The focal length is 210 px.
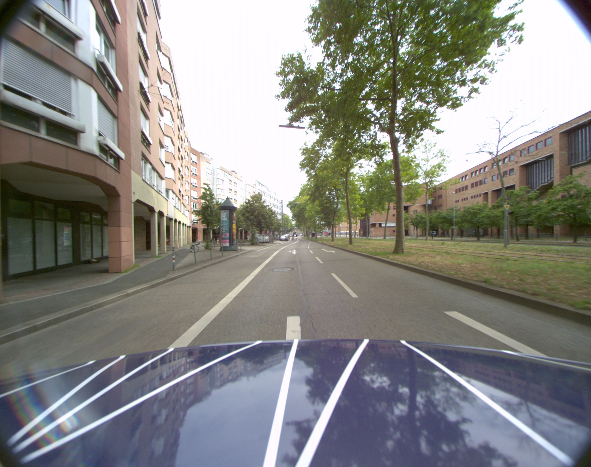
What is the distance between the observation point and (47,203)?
8.59m

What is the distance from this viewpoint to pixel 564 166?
38003mm

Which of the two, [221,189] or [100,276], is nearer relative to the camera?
[100,276]

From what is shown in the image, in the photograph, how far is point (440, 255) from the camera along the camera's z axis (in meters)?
12.9

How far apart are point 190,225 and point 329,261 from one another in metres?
34.3

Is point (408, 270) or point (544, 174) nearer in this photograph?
point (408, 270)

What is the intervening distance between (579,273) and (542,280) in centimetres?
235

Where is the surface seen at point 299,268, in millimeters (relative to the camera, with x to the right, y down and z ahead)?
(153, 1612, 10166)

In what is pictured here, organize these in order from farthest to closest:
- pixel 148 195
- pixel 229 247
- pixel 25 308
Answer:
1. pixel 229 247
2. pixel 148 195
3. pixel 25 308

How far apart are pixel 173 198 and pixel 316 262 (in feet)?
61.6

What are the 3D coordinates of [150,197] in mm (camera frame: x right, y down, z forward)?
(-9308, -2426, 13239)

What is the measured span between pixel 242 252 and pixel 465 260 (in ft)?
55.1

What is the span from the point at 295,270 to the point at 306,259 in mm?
4304

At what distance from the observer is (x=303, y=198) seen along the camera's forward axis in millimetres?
56022

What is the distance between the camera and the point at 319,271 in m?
9.20

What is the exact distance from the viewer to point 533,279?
5.81 metres

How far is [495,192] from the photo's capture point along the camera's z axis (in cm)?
5457

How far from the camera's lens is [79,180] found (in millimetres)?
6332

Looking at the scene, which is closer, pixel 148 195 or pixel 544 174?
pixel 148 195

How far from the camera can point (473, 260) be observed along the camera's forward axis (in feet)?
32.6

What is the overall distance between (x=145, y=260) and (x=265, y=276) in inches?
385

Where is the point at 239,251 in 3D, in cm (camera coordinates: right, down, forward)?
(-569, 156, 2080)

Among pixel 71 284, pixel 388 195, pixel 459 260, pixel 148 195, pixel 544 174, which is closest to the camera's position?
pixel 71 284
